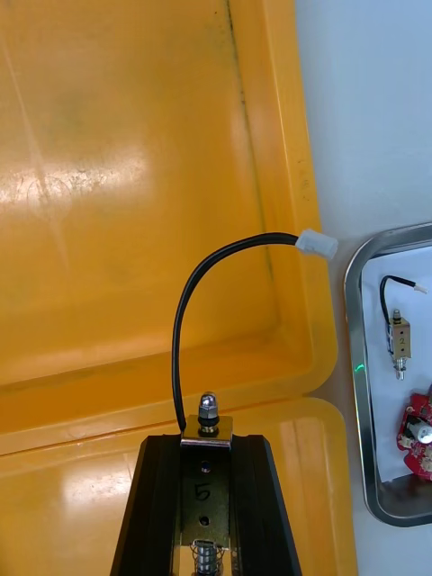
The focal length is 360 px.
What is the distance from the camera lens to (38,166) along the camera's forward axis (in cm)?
25.0

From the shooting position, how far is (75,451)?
22.8cm

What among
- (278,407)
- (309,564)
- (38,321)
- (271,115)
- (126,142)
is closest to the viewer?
(271,115)

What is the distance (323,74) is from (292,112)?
8.8 cm

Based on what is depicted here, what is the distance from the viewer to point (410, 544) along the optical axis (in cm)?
33.9

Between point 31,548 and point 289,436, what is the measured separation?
0.25 m

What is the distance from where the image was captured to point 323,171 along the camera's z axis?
0.26 metres

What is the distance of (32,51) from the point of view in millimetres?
235

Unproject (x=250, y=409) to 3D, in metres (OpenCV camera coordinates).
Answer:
(0.028, 0.084, 0.227)

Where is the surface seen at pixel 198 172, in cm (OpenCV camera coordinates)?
(-0.6, -7.8, 25.8)

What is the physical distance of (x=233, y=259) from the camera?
0.892 ft

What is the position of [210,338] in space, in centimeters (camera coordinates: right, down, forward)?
(0.2, 4.8, 28.4)

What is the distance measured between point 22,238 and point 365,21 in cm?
28.8

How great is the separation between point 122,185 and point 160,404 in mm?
154

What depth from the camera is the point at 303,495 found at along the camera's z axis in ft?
1.04

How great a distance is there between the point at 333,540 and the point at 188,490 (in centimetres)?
23.0

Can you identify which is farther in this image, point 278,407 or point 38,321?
point 38,321

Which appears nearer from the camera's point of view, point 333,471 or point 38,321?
point 333,471

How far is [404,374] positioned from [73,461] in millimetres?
268

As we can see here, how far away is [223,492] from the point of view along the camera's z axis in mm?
95

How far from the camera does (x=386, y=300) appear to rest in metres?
0.28

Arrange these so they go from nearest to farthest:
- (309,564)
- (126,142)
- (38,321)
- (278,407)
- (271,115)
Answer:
(271,115) → (278,407) → (126,142) → (38,321) → (309,564)

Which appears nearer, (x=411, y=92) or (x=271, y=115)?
(x=271, y=115)
